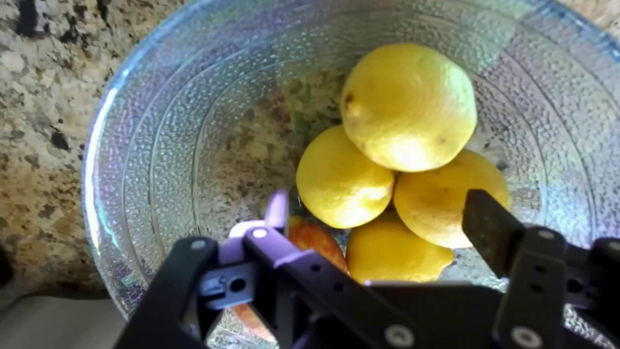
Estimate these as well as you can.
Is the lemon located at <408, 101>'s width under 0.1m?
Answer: Yes
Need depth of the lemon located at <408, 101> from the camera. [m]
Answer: 0.151m
